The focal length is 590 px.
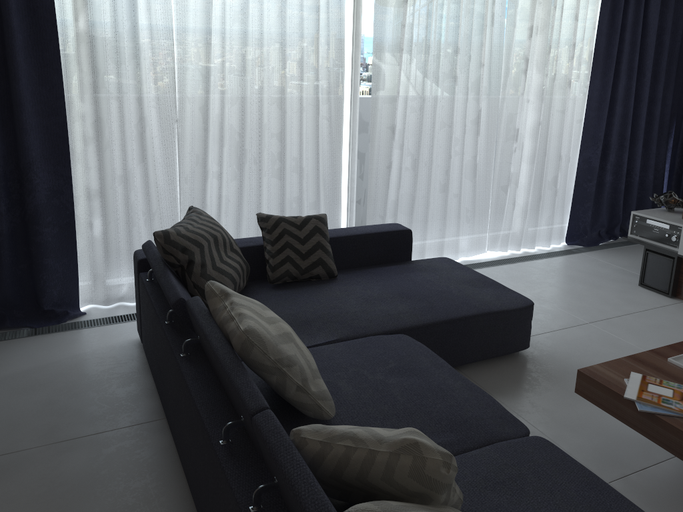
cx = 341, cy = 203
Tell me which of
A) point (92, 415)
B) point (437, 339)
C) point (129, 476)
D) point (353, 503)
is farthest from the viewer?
point (437, 339)

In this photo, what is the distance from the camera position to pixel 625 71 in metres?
4.98

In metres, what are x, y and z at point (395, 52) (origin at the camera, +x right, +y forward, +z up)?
(0.36, 3.98, 1.02)

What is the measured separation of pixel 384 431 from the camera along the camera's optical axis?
4.65 ft

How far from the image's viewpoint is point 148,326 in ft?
8.98

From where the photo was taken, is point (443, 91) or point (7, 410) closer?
point (7, 410)

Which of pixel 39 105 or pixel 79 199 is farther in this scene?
pixel 79 199

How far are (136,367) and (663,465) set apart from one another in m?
2.35

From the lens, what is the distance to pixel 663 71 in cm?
513

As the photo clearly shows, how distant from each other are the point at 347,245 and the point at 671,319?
207cm

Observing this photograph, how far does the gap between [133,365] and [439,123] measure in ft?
8.69

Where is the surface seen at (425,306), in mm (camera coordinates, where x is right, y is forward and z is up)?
(415, 2921, -510)

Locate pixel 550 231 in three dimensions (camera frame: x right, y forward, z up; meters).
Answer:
(1.77, 4.99, -0.24)

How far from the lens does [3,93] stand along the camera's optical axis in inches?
122

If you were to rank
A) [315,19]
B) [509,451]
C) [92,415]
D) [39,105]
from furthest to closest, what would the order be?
1. [315,19]
2. [39,105]
3. [92,415]
4. [509,451]

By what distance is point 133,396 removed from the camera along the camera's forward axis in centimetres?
264

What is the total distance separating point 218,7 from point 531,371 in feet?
8.80

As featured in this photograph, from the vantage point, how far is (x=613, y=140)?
5071 mm

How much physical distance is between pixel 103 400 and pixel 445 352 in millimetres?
1584

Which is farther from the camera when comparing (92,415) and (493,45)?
(493,45)

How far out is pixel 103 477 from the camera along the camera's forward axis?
6.97ft

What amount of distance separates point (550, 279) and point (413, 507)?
336 cm

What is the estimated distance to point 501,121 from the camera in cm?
452
